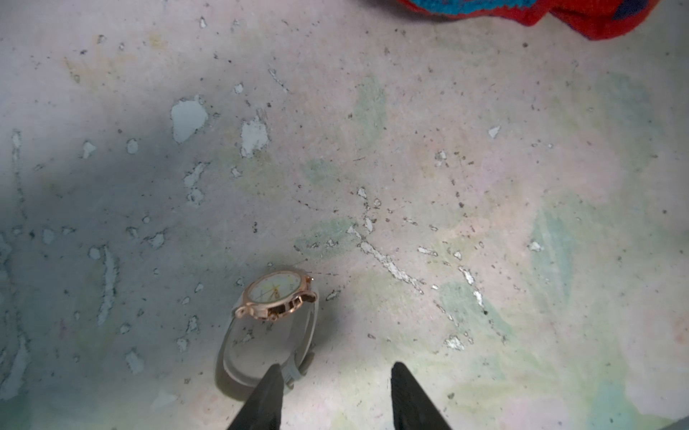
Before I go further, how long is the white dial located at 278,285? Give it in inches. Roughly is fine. 1 in
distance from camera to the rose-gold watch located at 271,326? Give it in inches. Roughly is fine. 5 in
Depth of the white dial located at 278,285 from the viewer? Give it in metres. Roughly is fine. 0.12 m
